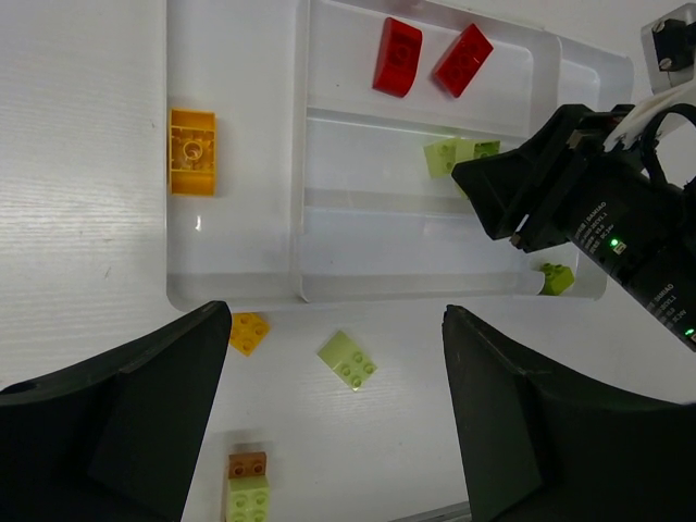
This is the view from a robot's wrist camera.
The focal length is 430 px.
If a scanner bar swept this photo starting at its right side, which would it pass over later, the orange lego at (250, 328) or the light green brick at (559, 276)?
the orange lego
To line up the gripper with the light green brick at (559, 276), which way, right or left, should the light green brick at (559, 276) be moved in the camera's view?
left
As the wrist camera sees it, which direction, right or left, brings the gripper toward contact with the orange lego at (250, 328)?
left
